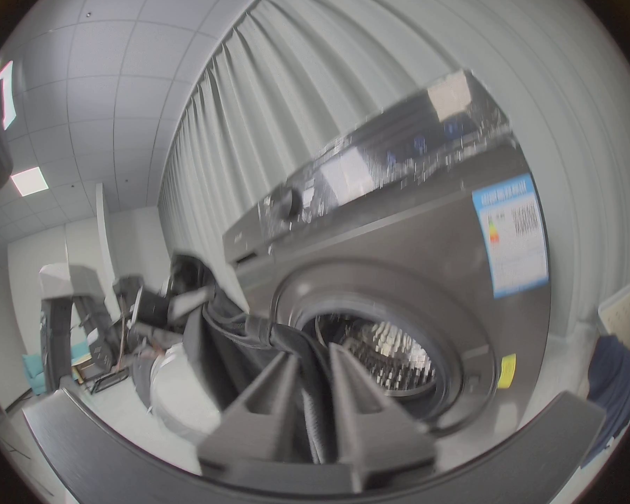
Prompt: What's the depth to the surface at column 453, row 271 in mm?
Response: 165 mm.

Prompt: What's the z-distance of the surface at column 441, row 357 from the camera in mm?
Response: 196 mm.

Prompt: Looking at this photo, what's the depth of the surface at column 411, row 312 in mm?
Response: 214 mm.

Prompt: what's the real distance the surface at column 367, row 176 to the surface at column 282, row 280
(Unit: mm)
Response: 241 mm.

Prompt: Judging by depth only, is the surface at column 367, row 176 nearer to the viewer than the surface at column 282, row 280? (yes/no)
Response: Yes.

Prompt: does the surface at column 464, row 308 sit further than 290 mm away from the lens
(yes/no)
Response: No.

Prompt: How far off is the surface at column 221, row 174 from whoever took this picture in mm?
Response: 1286 mm.

